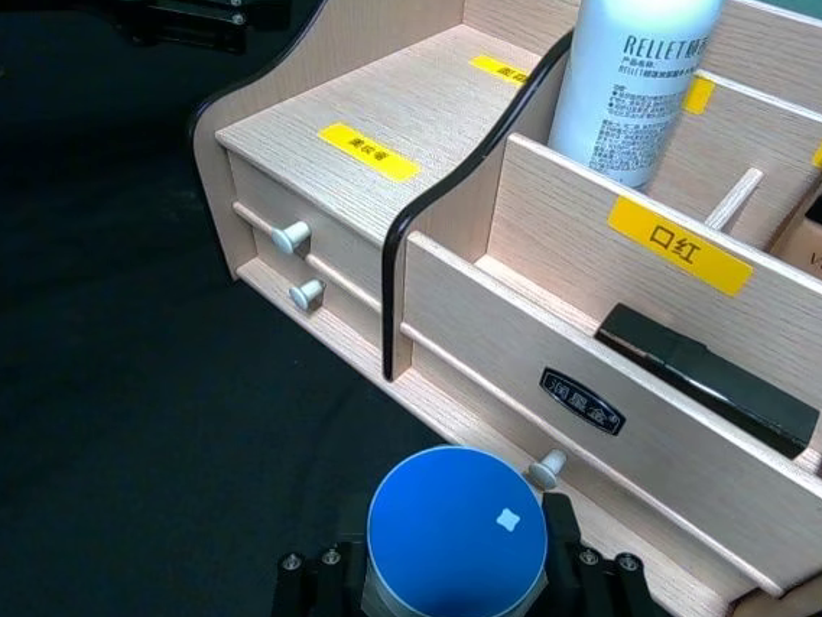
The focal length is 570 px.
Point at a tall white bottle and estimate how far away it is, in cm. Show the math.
Pixel: (640, 36)
Opposite edges: (570, 56), (687, 90)
Size in pixels = sqrt((687 - 570)^2 + (90 - 56)^2) = 122 px
Physical size: about 4.1 cm
Depth = focal length * physical size / size in pixels = 570 * 4.1 / 122 = 19.2 cm
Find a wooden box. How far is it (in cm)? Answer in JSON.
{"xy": [435, 298], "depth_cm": 20.6}
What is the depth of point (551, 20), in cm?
29.5
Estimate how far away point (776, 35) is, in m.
0.23
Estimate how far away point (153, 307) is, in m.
0.29
